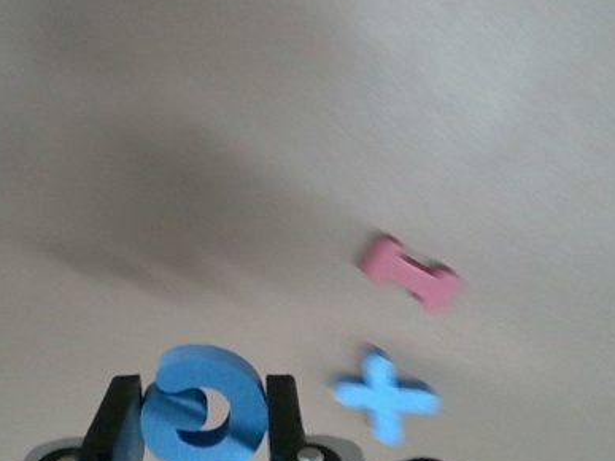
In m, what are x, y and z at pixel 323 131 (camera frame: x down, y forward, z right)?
(-0.035, 0.215, 0.005)

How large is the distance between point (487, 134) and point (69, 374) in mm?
183

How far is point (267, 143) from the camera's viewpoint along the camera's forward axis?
21.5cm

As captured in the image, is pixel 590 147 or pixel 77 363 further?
pixel 77 363

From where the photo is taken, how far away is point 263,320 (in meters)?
0.238

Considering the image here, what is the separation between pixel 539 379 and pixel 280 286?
106 millimetres

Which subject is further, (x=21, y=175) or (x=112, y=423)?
(x=21, y=175)

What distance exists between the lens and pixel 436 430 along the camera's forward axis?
0.840ft

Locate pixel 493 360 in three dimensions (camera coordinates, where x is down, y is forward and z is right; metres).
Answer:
(0.049, 0.247, 0.070)

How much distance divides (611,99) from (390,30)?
3.09 inches

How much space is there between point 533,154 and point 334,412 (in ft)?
0.405

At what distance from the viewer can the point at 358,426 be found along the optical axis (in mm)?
254

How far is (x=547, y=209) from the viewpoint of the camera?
22.7cm

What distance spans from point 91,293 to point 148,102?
78mm

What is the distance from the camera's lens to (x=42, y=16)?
0.196 metres

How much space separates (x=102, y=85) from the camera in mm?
205

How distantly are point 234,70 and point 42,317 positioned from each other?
4.79 inches

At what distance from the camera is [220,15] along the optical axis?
19.9 centimetres

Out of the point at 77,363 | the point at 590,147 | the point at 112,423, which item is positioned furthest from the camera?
the point at 77,363

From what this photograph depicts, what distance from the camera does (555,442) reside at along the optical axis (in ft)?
0.852

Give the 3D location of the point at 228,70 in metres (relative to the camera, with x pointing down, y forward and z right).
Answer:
(-0.055, 0.206, -0.027)

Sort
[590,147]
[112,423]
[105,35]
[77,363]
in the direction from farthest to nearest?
[77,363], [590,147], [105,35], [112,423]

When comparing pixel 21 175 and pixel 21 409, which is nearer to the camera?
pixel 21 175
